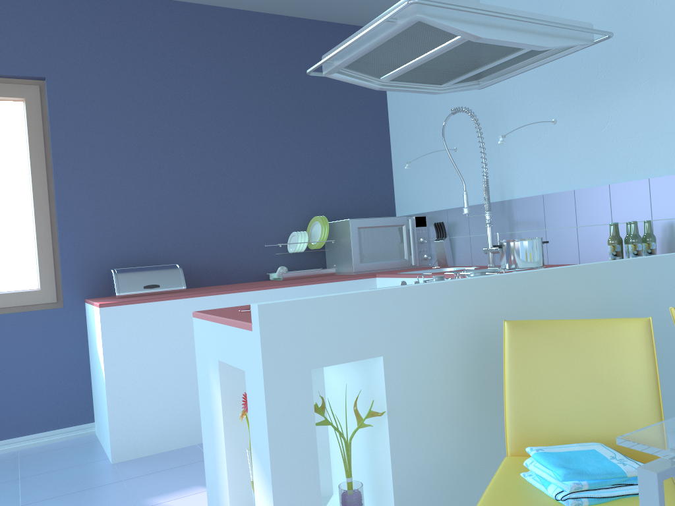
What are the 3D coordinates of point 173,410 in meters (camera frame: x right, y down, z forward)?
(-0.81, 0.77, 2.87)

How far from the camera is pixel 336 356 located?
151 centimetres

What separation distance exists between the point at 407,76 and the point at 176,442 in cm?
203

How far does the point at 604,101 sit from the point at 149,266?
2474mm

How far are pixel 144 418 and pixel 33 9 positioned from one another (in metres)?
2.27

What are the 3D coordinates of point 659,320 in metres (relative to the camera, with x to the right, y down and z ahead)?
(1.20, 0.25, 2.17)

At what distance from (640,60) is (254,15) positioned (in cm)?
234

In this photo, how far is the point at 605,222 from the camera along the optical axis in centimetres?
277

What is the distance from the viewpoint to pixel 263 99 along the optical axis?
3.80 metres

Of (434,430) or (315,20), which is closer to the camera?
(434,430)

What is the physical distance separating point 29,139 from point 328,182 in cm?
183

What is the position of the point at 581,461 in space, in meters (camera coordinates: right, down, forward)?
(0.51, 0.43, 1.21)

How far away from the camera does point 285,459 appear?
1428mm

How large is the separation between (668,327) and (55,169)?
3050 millimetres

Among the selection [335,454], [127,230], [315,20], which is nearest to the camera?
[335,454]

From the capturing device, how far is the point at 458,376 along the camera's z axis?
66.9 inches

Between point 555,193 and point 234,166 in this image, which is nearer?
point 555,193

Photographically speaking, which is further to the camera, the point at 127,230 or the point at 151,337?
the point at 127,230

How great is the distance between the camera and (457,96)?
3619mm

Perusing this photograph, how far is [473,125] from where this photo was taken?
138 inches

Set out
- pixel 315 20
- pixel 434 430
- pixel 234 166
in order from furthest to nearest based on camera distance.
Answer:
pixel 315 20 → pixel 234 166 → pixel 434 430

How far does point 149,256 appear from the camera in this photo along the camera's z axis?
3.42m

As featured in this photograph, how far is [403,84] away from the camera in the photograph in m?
2.35
